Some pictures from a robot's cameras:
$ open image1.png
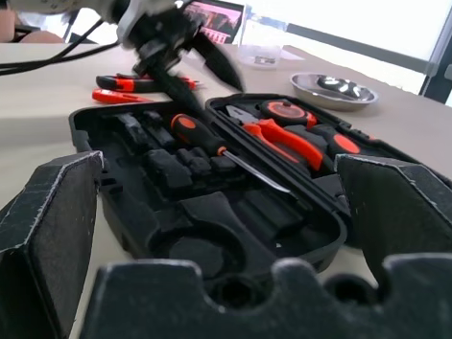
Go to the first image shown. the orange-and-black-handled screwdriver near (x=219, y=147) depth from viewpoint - 345 mm
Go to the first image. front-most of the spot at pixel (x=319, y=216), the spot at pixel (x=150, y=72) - The spot at pixel (x=319, y=216)
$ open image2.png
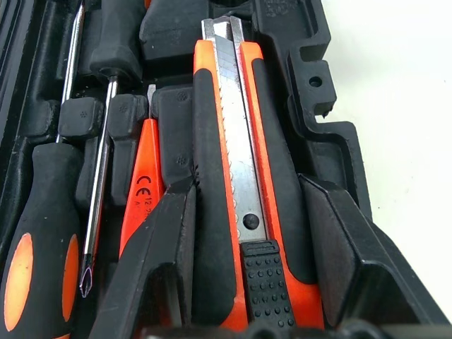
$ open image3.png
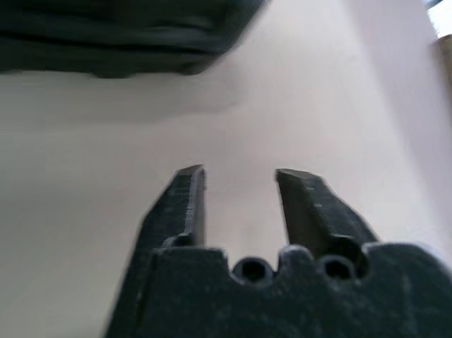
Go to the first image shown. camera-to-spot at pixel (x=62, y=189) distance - 70 mm
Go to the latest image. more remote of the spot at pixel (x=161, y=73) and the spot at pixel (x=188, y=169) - The spot at pixel (x=161, y=73)
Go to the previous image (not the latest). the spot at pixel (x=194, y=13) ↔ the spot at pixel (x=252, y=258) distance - 115 mm
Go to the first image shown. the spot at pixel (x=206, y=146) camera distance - 347 mm
